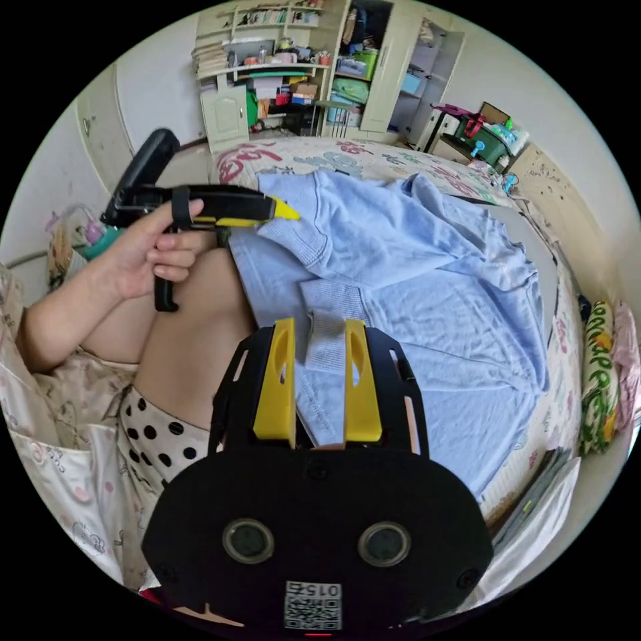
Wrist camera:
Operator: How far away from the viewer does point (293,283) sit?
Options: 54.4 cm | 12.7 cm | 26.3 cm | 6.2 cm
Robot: 26.3 cm
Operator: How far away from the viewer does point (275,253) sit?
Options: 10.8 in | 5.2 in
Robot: 10.8 in
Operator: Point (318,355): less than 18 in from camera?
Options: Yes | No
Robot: Yes
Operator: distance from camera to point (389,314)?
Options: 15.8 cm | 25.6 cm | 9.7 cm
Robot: 25.6 cm
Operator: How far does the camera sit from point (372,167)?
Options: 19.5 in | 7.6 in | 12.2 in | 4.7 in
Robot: 19.5 in
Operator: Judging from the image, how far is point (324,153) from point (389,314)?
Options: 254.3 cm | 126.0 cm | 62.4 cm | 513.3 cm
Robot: 62.4 cm
